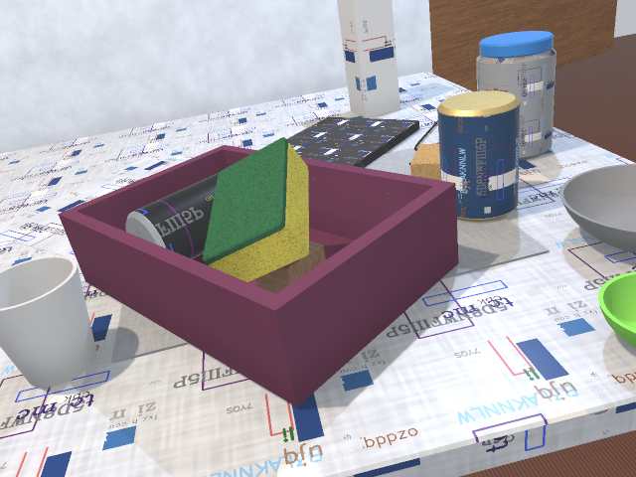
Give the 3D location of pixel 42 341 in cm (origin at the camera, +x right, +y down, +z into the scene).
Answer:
(-19.3, 7.2, 37.9)

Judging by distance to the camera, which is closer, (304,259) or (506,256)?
(304,259)

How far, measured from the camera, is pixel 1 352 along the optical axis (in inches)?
17.85

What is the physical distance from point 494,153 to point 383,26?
18.05 inches

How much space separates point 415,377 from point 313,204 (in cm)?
23.7

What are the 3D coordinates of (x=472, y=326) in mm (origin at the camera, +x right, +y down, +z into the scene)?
(112, 64, 391)

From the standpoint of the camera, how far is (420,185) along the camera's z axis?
440 mm

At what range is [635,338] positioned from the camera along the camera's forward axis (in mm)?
323

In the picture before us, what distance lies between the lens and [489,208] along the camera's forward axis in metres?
0.514

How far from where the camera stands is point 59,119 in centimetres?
108.5

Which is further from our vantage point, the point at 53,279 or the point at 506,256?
the point at 506,256

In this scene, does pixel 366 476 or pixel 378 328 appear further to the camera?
pixel 378 328

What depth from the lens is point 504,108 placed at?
47.6cm

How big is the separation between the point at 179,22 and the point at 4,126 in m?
0.405

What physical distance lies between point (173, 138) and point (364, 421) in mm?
783

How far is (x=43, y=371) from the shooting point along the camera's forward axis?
392 millimetres

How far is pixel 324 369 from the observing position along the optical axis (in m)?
0.356
